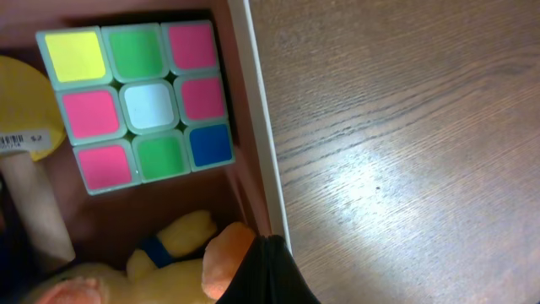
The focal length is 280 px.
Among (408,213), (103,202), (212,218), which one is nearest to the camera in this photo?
(103,202)

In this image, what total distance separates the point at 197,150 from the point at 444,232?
0.814 ft

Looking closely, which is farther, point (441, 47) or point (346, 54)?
point (441, 47)

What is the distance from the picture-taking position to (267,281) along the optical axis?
2.72 inches

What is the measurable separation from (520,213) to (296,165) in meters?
0.283

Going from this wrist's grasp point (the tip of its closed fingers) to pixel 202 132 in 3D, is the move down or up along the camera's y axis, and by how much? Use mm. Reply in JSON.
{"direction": "up", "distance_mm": 45}

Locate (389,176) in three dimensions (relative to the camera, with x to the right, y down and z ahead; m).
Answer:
(0.097, 0.019, 0.223)

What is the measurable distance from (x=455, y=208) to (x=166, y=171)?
0.860 ft

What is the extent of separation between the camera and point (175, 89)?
136 millimetres

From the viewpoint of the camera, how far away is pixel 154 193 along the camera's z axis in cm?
16.2

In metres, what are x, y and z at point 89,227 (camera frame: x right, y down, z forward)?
(-0.102, 0.042, 0.153)

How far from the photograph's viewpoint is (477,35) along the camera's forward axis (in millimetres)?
227

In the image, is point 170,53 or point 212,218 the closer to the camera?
point 170,53

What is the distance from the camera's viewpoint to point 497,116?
25.5cm

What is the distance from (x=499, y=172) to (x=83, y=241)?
0.356m

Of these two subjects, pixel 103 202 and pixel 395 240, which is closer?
pixel 103 202

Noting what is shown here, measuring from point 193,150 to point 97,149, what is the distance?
0.146 ft

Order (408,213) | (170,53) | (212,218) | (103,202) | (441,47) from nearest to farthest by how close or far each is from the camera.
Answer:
(170,53) < (103,202) < (212,218) < (441,47) < (408,213)

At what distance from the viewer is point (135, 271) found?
0.487 feet

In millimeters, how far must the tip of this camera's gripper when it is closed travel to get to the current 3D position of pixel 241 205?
89

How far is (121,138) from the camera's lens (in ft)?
0.431

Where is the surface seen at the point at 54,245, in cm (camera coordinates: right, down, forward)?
(-11.2, 4.8, 14.0)

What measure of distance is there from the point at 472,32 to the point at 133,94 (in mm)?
260

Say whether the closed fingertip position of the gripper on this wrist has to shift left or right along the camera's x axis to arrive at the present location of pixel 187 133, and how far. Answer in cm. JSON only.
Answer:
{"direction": "left", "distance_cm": 4.2}

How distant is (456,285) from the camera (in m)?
0.284

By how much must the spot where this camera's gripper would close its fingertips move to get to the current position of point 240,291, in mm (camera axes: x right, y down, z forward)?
(-6, -4, -36)

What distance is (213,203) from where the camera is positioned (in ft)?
0.575
